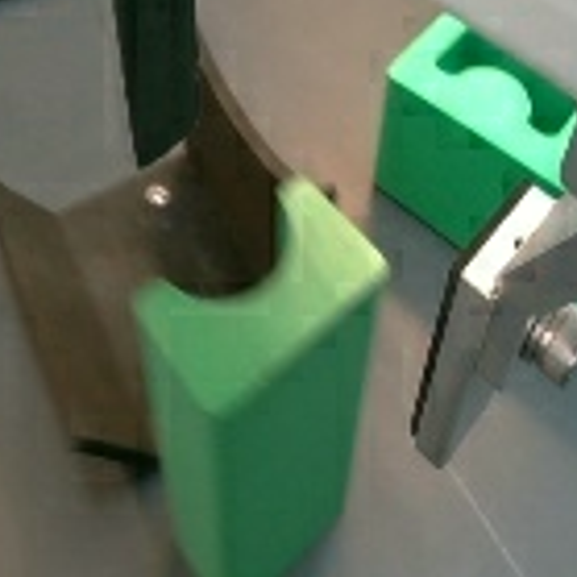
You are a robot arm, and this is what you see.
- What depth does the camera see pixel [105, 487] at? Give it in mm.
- 247 mm
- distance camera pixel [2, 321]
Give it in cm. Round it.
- 29 cm
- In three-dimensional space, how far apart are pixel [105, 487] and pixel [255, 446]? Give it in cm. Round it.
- 11 cm
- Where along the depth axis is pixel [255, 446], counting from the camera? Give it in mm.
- 166 mm
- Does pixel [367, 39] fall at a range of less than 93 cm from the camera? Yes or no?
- Yes
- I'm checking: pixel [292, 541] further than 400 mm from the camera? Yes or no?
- No
